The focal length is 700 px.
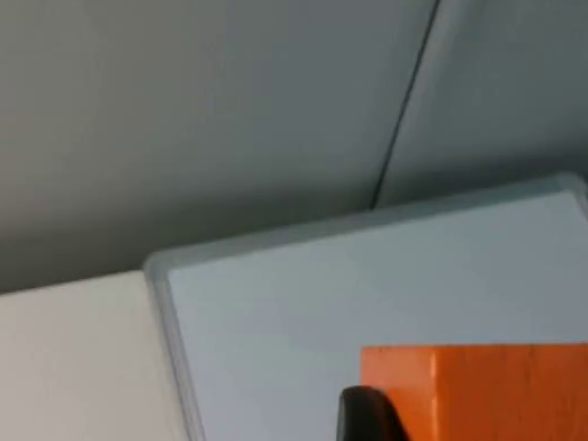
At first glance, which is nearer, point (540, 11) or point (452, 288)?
point (540, 11)

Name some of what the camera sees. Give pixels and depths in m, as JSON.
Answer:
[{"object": "grey partition wall", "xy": [170, 88], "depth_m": 0.476}]

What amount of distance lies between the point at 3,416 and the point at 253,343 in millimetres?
188

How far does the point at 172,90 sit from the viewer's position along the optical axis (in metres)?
0.479

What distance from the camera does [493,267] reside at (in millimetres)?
593

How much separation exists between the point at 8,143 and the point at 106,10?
134 mm

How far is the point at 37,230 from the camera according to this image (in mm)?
578

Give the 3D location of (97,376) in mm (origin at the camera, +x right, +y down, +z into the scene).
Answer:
(-148, 118, 522)

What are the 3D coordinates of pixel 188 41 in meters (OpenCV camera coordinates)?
(-0.067, -0.113, 0.446)

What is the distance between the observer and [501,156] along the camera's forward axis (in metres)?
0.640

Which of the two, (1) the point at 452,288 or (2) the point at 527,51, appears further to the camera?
(1) the point at 452,288

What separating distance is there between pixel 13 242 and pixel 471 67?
39.4cm

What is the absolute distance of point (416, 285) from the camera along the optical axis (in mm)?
577

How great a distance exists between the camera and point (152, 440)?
0.500 meters

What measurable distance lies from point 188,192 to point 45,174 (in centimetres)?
11.4

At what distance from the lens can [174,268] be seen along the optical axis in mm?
567

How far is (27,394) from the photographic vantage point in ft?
1.675

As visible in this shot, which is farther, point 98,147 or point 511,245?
point 511,245
